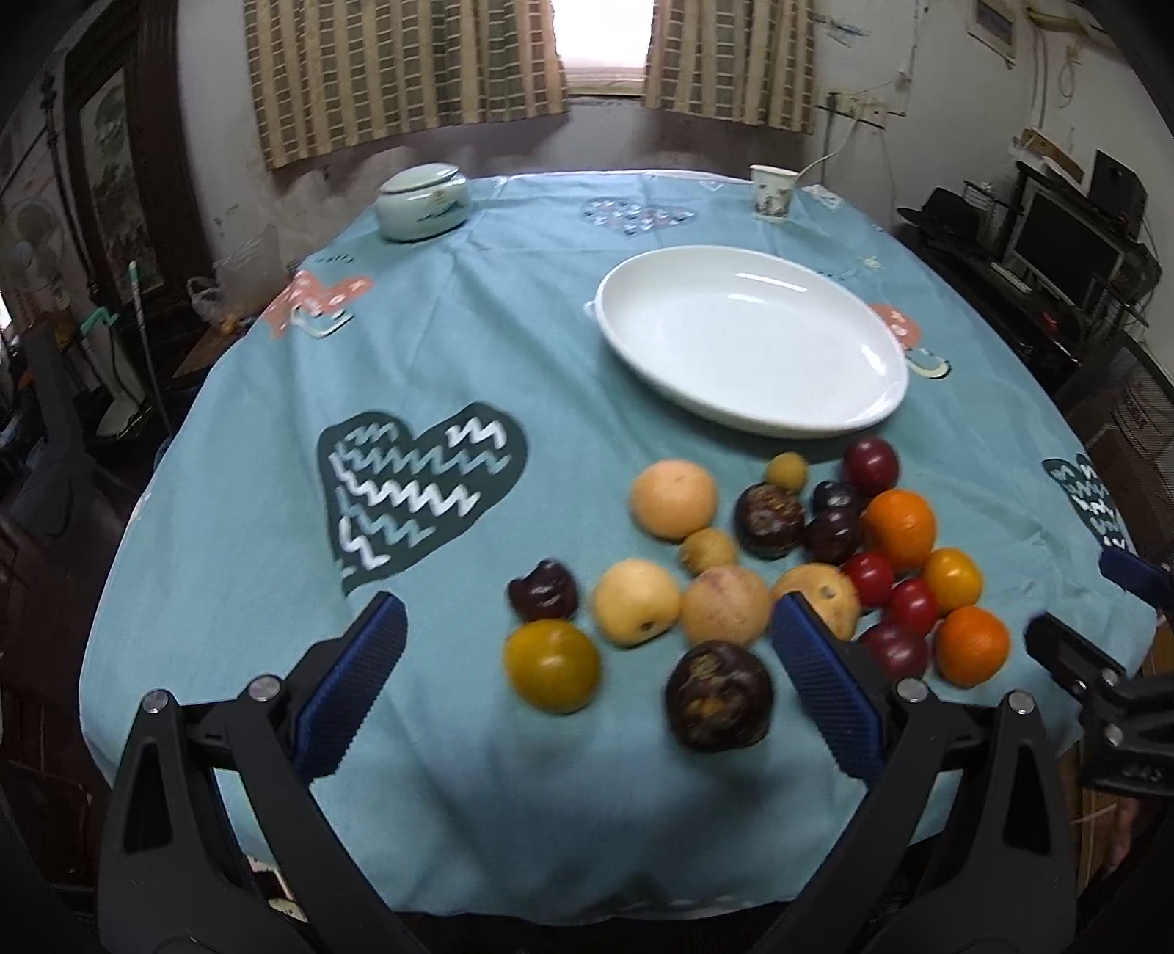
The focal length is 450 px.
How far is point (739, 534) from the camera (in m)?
0.221
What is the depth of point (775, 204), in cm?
53.7
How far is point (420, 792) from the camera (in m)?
0.142
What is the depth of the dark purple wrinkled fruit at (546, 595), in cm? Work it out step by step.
Actual size ≈ 3.0 cm
Edges: (517, 614), (573, 578)
Size in pixels = √((573 − 517)² + (614 − 578)²) = 67 px
Depth = focal length × actual size / size in pixels = 450 × 3.0 / 67 = 20.1 cm
